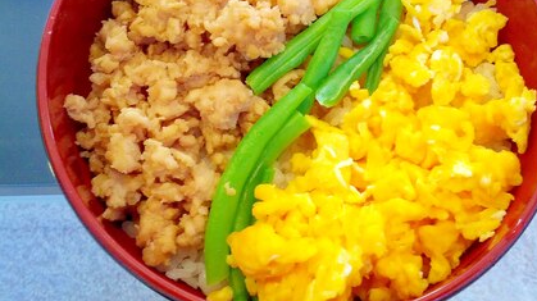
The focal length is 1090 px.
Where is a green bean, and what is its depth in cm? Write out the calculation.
Location: (240, 178)
Edge pixels: (209, 283), (299, 83)
Span in the image = √((299 − 209)² + (283 − 83)²) = 219 px
Real span ≈ 6.0 cm
Distance = focal length × real span ÷ span in the image = 1090 × 6.0 ÷ 219 = 29.9 cm
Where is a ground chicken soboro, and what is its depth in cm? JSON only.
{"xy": [200, 59], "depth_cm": 31.0}
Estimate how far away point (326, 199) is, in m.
0.289
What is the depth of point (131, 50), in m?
0.314
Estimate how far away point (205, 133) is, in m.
0.307
